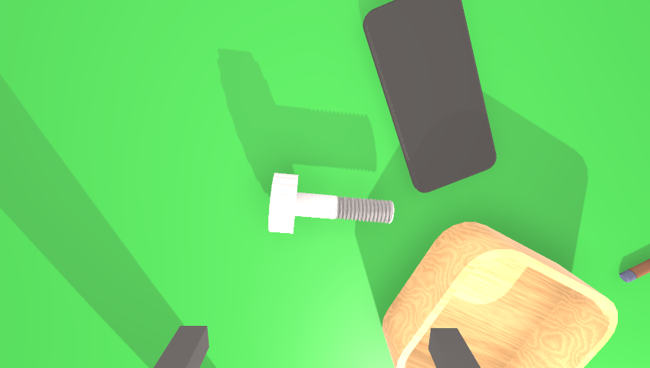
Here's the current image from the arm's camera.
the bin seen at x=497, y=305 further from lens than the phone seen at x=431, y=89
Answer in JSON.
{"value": true}
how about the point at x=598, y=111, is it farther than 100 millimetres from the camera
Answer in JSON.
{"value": true}
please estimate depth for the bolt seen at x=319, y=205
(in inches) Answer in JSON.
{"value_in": 9.9}
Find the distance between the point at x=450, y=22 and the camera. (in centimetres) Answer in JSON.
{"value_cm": 24.1}
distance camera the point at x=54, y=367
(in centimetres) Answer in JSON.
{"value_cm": 31.9}
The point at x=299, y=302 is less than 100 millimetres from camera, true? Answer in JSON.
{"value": false}
